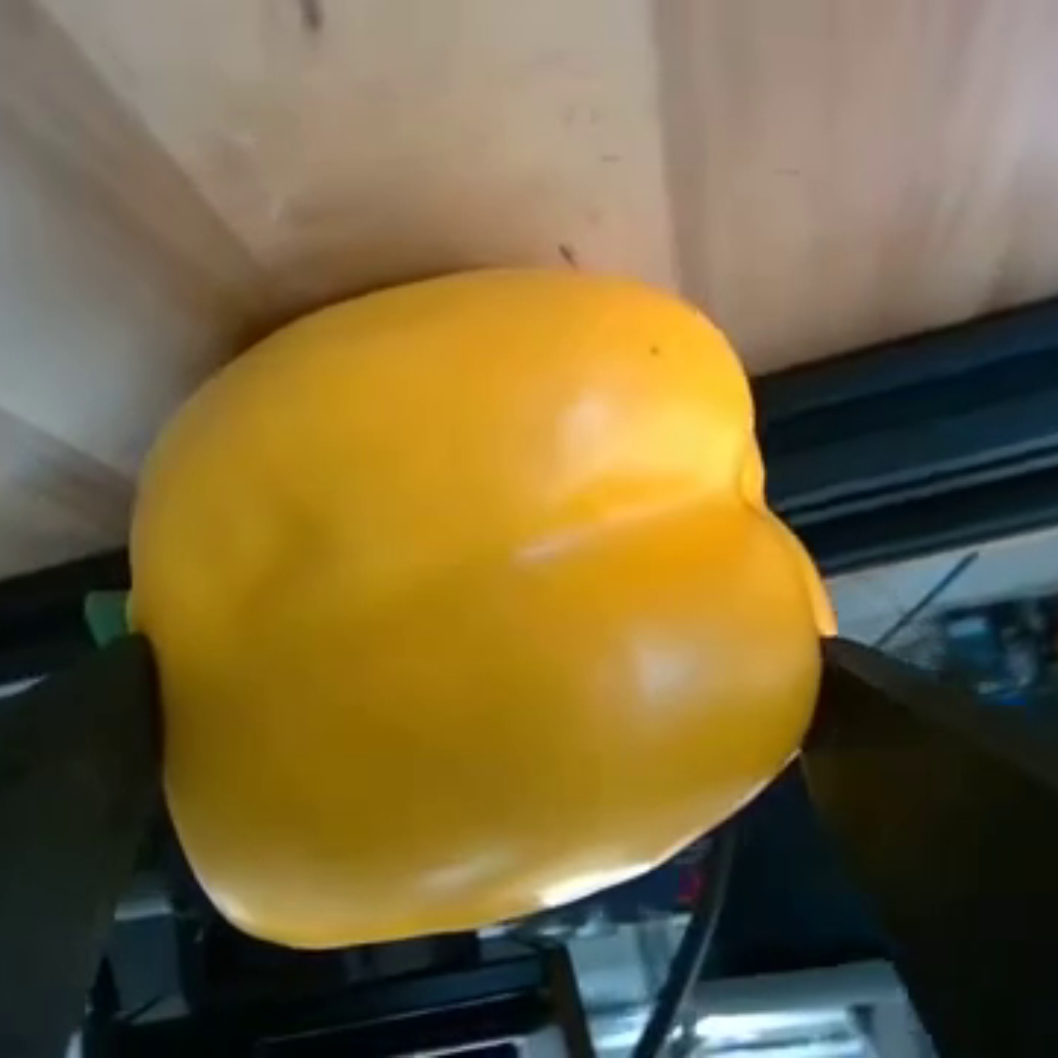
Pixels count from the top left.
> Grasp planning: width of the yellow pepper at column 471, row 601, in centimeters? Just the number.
6
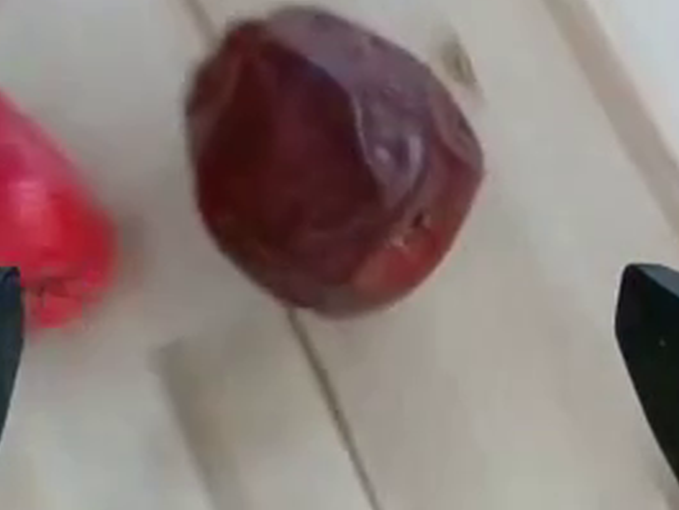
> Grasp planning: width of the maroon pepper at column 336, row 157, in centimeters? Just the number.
8
